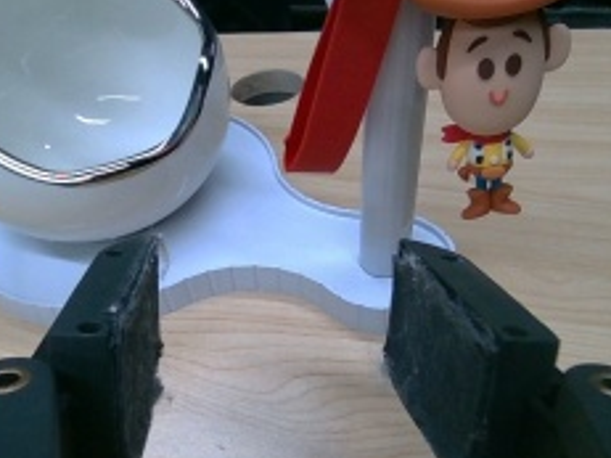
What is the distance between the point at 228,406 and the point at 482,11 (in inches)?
5.99

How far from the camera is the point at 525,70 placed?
0.15 meters

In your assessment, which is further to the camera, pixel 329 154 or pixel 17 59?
pixel 17 59

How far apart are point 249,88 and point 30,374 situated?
1.155 feet

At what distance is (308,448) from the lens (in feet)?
0.65

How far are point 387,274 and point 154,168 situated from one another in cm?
10.2

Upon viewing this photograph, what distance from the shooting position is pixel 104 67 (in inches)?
11.58

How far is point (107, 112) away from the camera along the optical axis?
0.29 meters

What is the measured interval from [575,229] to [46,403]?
257 millimetres

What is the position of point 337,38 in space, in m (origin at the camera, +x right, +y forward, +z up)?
(0.007, 0.153, 0.049)

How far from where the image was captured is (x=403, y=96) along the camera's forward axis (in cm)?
18.5

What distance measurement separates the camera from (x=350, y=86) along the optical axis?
0.523 feet

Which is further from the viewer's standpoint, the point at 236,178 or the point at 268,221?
the point at 236,178

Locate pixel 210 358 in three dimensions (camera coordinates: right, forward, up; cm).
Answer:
(-3.9, 22.8, -5.3)

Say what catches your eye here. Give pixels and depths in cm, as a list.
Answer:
- white egg-shaped bowl [72, 99]: 29.2 cm
- white post [395, 117]: 19.0 cm
- red strap [347, 59]: 15.6 cm

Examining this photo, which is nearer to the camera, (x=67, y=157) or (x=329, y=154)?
(x=329, y=154)

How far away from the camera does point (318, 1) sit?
2.07m

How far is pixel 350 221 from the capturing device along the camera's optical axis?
0.27 meters
